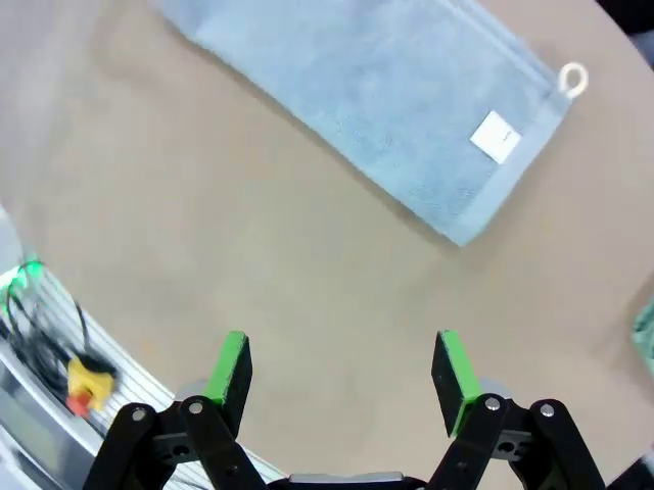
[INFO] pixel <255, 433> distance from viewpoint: 37.7 centimeters
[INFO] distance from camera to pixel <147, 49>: 28.4 centimeters
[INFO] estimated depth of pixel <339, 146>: 28.5 centimeters
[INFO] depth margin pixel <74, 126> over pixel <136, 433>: 22.8 centimeters
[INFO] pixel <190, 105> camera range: 29.5 centimeters
